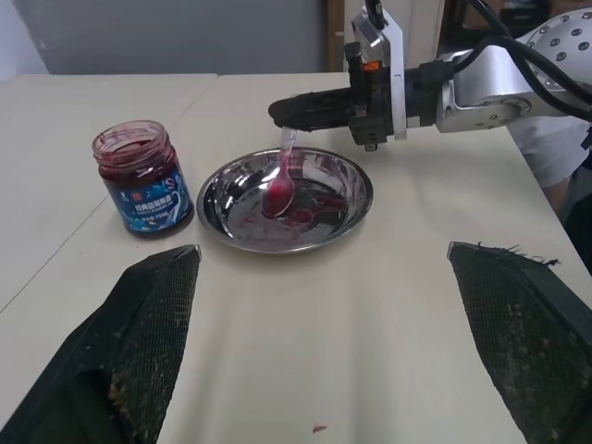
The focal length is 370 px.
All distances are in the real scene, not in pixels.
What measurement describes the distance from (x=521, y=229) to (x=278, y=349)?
212 mm

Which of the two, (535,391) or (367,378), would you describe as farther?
(367,378)

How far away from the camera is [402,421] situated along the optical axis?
0.18 meters

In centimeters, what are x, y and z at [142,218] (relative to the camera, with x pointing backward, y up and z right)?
(-29.4, 0.5, -12.3)

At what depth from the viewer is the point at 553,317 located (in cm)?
6.3

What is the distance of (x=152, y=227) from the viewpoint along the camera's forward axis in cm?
29.9

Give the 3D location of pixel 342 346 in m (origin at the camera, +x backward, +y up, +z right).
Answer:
(-0.218, -0.073, 0.028)

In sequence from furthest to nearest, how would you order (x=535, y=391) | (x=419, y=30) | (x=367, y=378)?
(x=419, y=30)
(x=367, y=378)
(x=535, y=391)

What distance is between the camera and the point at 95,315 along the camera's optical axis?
0.212ft

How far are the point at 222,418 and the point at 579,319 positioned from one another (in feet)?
0.58

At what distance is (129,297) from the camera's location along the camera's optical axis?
0.07 meters

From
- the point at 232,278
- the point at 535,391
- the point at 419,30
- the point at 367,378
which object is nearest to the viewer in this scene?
the point at 535,391

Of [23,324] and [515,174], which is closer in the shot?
[23,324]

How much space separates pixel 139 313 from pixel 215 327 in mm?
176

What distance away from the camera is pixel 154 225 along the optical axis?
29.8 centimetres

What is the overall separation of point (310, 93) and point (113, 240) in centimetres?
21.1

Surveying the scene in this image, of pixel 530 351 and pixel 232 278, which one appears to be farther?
pixel 232 278

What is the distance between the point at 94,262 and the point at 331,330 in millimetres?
193

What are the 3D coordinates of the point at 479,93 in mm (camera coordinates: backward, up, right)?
(-265, 96, 135)

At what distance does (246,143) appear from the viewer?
0.41m

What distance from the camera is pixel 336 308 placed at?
0.783 feet

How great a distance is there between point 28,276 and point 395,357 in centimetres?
27.6

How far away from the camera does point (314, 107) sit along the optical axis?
318mm
